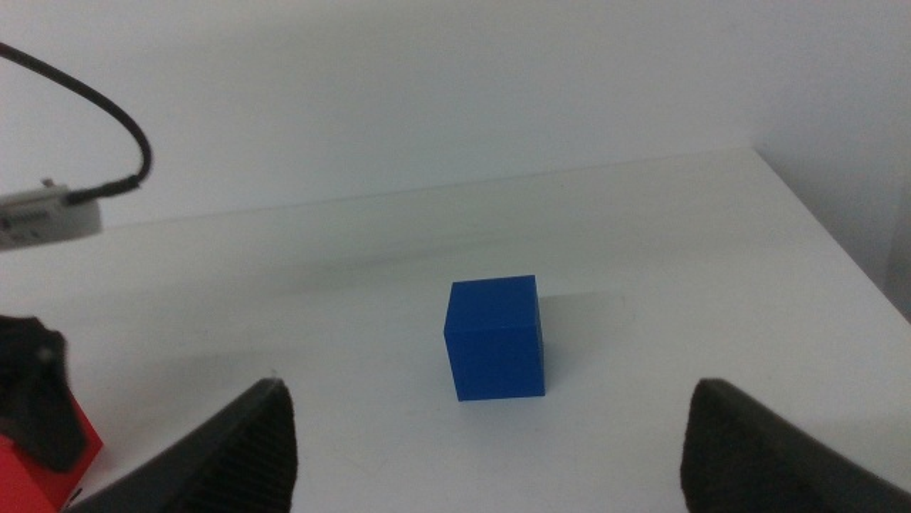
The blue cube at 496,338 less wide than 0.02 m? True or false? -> False
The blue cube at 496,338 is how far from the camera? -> 0.334 m
